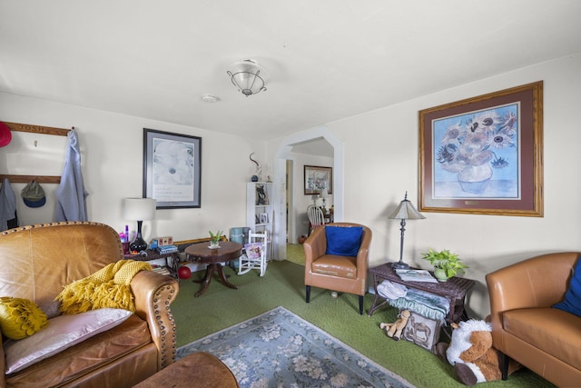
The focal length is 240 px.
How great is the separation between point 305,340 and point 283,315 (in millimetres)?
447

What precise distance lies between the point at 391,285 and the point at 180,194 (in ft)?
10.2

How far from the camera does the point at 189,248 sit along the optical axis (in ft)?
9.95

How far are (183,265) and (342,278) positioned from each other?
7.62 feet

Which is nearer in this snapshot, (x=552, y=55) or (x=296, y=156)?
(x=552, y=55)

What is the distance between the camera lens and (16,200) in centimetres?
253

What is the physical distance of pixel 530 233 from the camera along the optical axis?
6.43 ft

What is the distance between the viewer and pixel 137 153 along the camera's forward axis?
3.29 m

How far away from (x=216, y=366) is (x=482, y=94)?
2.94 metres

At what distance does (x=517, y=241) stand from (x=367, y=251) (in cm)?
123

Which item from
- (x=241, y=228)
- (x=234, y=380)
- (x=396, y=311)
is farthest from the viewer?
(x=241, y=228)

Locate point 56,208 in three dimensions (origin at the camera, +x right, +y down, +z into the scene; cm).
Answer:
(-265, 16, 270)

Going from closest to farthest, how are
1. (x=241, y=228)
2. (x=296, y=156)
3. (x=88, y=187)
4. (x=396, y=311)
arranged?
(x=396, y=311)
(x=88, y=187)
(x=241, y=228)
(x=296, y=156)

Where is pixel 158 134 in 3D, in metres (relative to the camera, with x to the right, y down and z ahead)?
(-1.91, -0.87, 3.44)

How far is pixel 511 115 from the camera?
2041mm

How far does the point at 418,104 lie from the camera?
2.62 metres

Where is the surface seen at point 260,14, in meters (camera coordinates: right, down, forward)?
(-0.17, -1.05, 1.40)

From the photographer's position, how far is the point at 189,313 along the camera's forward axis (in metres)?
2.47

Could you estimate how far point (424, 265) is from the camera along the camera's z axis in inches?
101

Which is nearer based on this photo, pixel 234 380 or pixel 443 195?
pixel 234 380

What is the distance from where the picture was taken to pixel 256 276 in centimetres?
360

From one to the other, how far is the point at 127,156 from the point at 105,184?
0.45 m

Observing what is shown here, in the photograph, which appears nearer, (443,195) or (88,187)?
(443,195)
